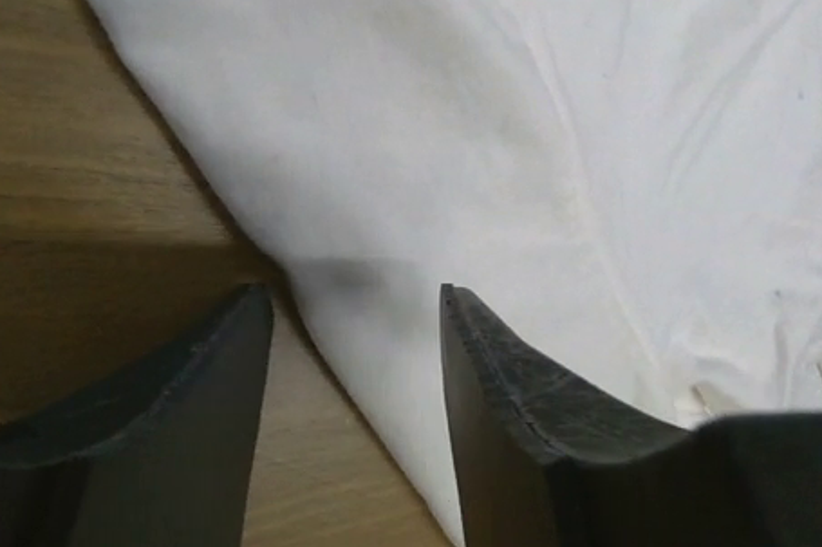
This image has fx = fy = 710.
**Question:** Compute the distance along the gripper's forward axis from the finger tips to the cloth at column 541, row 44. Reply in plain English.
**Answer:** Ignoring sideways offset, the cloth at column 541, row 44 is ahead of the fingertips along the gripper's axis by 5.9 cm.

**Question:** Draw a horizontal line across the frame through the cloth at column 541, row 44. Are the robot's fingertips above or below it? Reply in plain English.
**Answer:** In the frame, the robot's fingertips are below the cloth at column 541, row 44.

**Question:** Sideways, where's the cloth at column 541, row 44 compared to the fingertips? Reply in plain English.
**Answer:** The lateral shift required before the jaws line up with the cloth at column 541, row 44 is 4.4 cm to the right.

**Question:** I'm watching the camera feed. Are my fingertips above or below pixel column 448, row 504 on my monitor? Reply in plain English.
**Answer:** In the shot, the fingertips are above pixel column 448, row 504.

